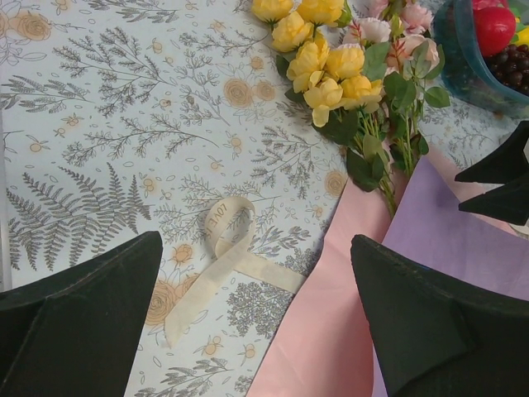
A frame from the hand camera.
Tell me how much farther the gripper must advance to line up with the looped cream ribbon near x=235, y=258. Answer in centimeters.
10.0
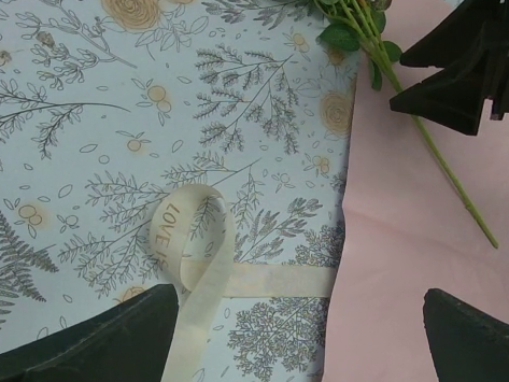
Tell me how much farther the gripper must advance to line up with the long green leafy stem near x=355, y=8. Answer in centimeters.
31.9
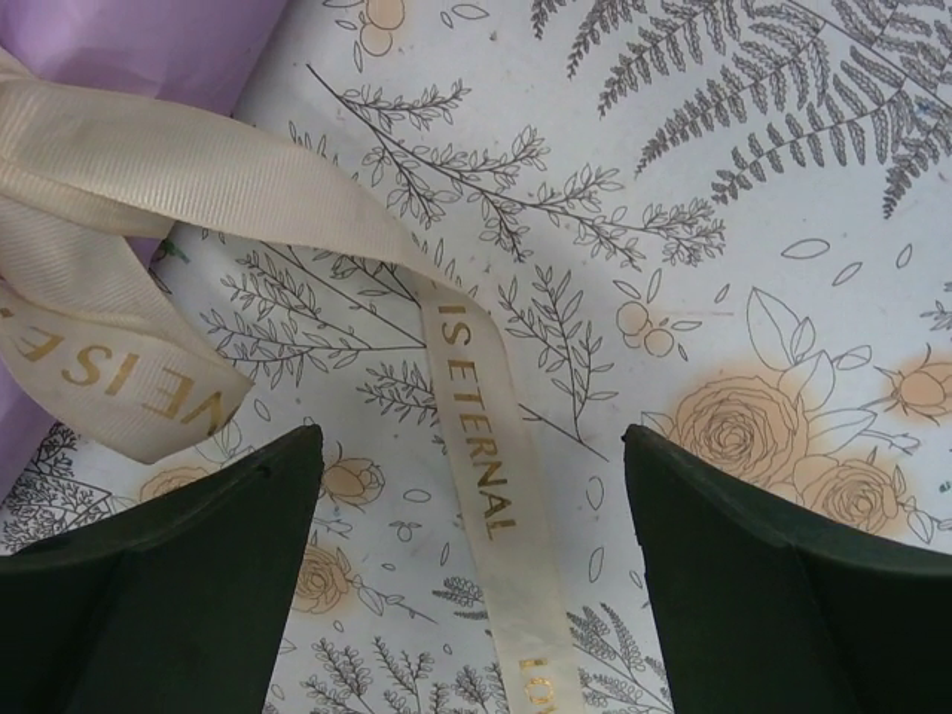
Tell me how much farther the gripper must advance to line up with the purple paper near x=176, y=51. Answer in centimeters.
4.0
